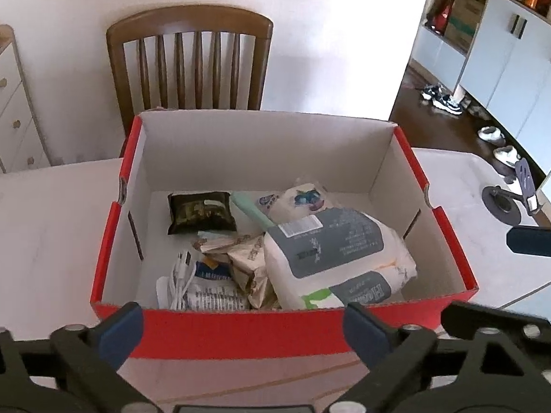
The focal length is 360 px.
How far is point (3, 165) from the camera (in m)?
0.740
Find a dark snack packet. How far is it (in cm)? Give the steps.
Position in the image: (193, 211)
Edges: (171, 214), (229, 211)
Size in the image = sqrt((229 - 171)^2 + (214 - 211)^2) = 58 px
Actual size: about 6.0 cm
Distance from the camera = focal length * actual size / size in the image = 360 * 6.0 / 58 = 37.2 cm
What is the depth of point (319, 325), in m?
0.230
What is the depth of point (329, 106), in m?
1.207
